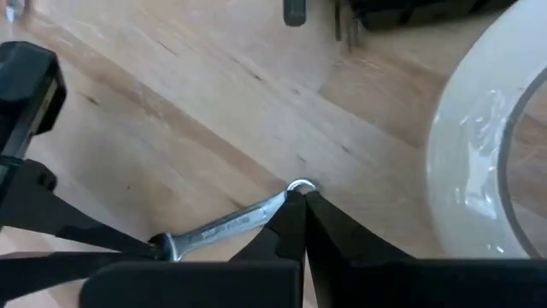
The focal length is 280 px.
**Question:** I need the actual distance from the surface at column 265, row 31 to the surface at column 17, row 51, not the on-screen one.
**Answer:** Close to 11.4 cm.

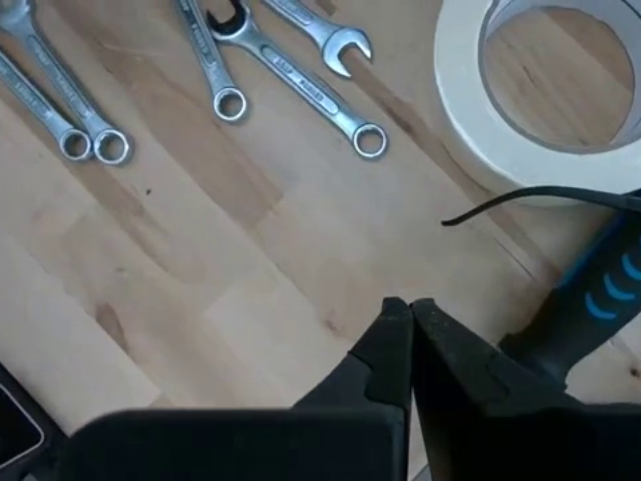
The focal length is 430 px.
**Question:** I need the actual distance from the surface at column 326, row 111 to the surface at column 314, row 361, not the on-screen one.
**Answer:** Close to 12.2 cm.

